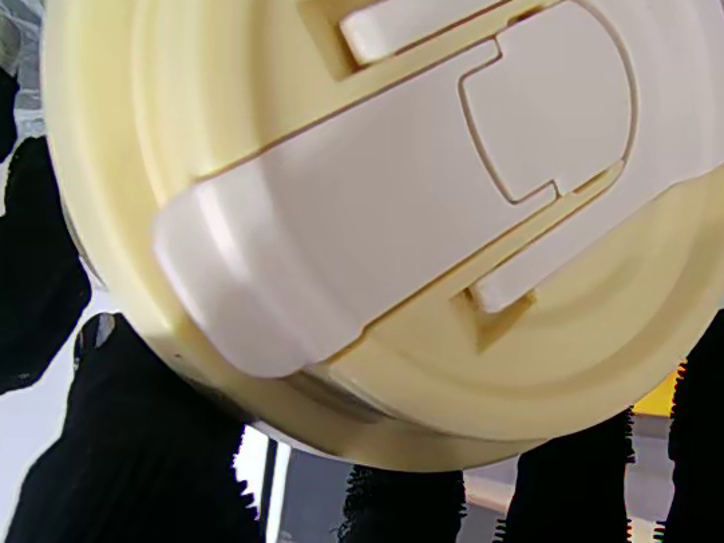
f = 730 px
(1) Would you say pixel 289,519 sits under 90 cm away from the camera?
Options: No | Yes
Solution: No
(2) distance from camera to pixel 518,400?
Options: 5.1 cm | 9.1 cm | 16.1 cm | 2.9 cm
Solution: 9.1 cm
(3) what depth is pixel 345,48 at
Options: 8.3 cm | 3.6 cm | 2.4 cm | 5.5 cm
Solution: 8.3 cm
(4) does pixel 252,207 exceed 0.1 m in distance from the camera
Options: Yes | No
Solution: No
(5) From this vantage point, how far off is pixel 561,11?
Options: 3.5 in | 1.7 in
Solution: 3.5 in
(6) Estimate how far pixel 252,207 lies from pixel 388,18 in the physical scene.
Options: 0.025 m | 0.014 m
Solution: 0.025 m
